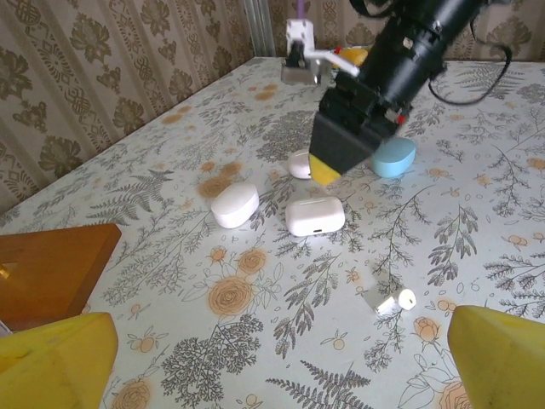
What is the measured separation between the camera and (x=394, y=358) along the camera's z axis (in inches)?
9.16

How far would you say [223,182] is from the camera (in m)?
0.436

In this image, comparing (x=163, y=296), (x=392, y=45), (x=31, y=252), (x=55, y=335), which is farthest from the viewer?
(x=31, y=252)

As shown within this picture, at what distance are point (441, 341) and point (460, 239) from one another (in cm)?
10.6

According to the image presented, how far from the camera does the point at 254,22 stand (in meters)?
0.823

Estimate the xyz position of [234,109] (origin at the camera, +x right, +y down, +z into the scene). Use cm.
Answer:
(-7.6, -17.7, 61.5)

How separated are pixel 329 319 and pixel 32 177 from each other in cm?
50.2

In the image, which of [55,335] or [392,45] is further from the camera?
[392,45]

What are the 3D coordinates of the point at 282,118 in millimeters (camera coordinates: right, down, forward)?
(11, -143, 550)

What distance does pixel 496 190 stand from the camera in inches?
13.40

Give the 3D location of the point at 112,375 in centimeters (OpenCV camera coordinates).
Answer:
(-12.8, 13.4, 25.8)

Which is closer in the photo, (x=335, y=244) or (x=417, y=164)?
(x=335, y=244)

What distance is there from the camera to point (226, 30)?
769mm

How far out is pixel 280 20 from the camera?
814mm

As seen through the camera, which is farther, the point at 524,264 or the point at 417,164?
the point at 417,164

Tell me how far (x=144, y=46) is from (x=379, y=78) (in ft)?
1.663

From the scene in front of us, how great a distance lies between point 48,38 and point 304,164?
1.392 ft

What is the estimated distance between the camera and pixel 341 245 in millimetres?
321

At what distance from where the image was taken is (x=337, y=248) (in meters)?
0.319

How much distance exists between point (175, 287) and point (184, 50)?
553 millimetres

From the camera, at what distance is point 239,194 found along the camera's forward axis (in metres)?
0.366

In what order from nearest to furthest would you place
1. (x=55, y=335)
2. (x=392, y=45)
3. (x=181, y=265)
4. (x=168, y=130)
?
1. (x=55, y=335)
2. (x=392, y=45)
3. (x=181, y=265)
4. (x=168, y=130)

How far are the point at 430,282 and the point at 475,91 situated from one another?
1.260ft
